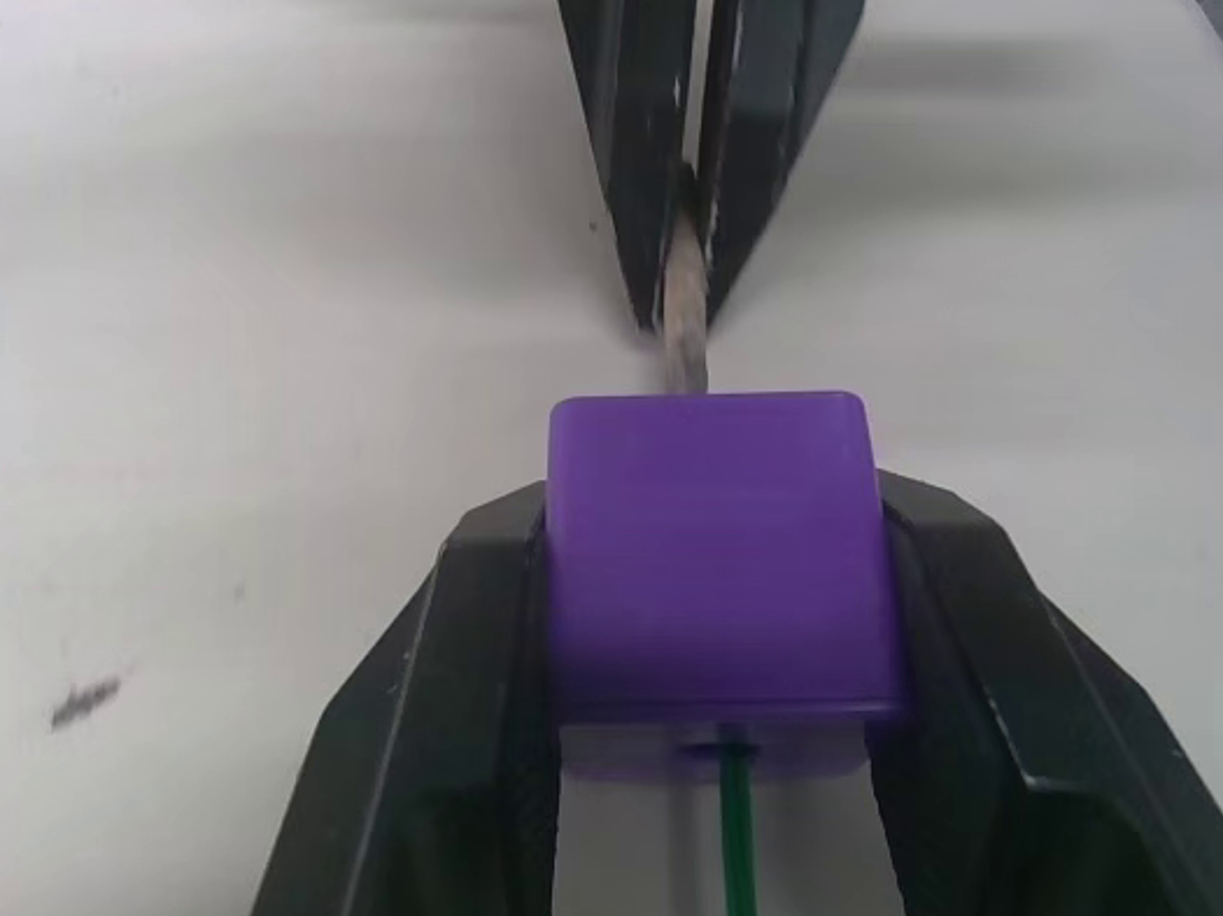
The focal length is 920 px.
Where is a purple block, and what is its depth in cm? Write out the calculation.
Location: (720, 562)
Edges: (551, 564), (887, 555)
Span in the image = √((887 − 551)² + (564 − 555)²) = 336 px
Actual span ≈ 2.8 cm
Distance = focal length × actual span / span in the image = 920 × 2.8 / 336 = 7.7 cm
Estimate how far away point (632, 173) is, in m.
0.11
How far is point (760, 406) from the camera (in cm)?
8.5
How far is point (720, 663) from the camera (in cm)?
7.2
